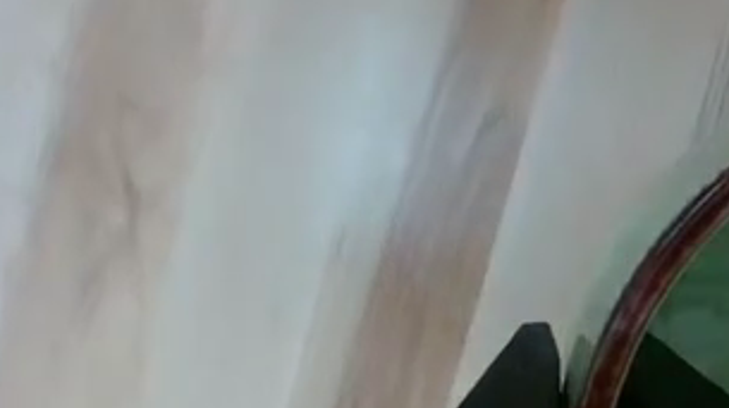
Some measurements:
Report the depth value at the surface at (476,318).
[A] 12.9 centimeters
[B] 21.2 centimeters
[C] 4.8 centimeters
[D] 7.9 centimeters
B
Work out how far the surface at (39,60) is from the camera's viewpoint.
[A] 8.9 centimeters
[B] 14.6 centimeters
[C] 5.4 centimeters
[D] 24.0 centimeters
D
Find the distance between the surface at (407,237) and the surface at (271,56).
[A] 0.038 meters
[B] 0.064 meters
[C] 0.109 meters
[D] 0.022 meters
B
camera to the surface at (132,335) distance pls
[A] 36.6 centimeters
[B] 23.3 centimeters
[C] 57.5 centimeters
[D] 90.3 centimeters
B
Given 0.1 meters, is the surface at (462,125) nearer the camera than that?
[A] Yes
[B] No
B
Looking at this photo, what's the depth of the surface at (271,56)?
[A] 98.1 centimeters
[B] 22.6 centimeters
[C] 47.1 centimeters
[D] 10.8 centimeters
B
